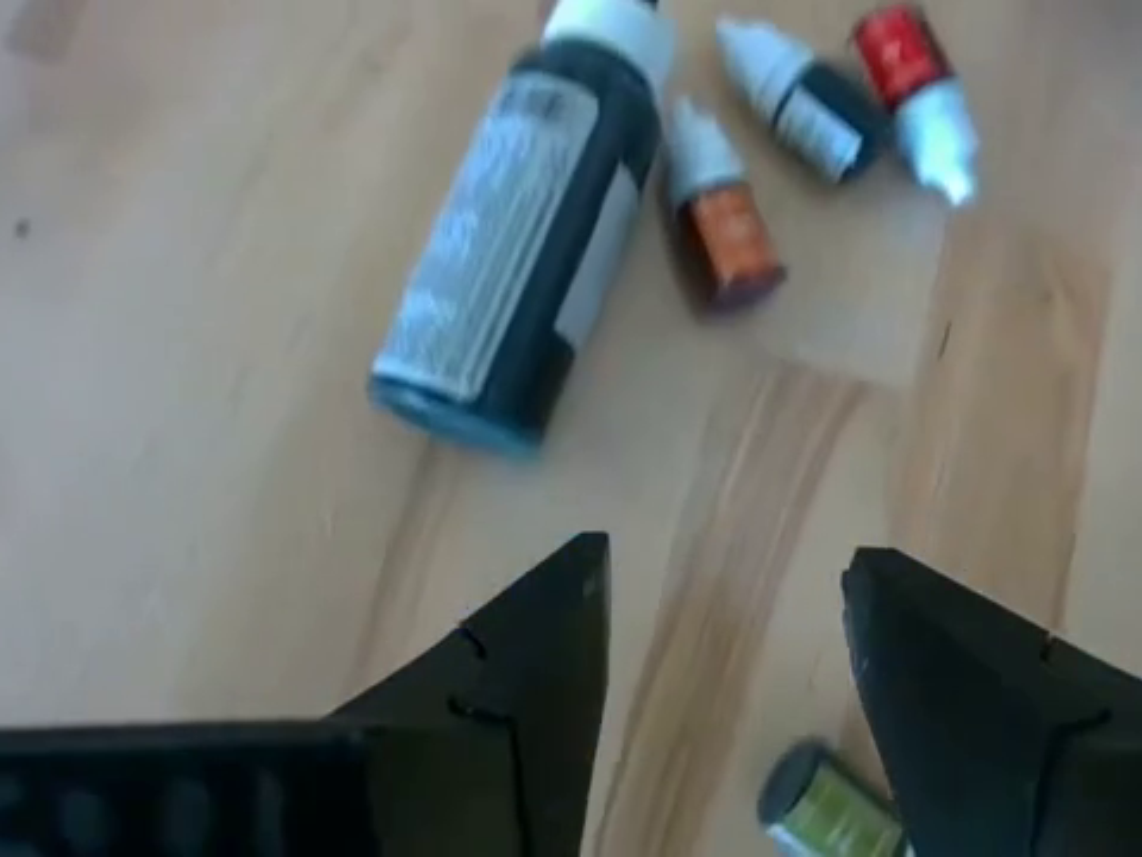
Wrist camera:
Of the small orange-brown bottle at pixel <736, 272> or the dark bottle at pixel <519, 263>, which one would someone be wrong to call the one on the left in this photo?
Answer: the small orange-brown bottle
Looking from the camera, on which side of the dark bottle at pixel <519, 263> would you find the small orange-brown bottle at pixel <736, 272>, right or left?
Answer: right
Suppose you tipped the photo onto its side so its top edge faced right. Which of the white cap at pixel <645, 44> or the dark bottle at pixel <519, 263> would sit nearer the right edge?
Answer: the white cap
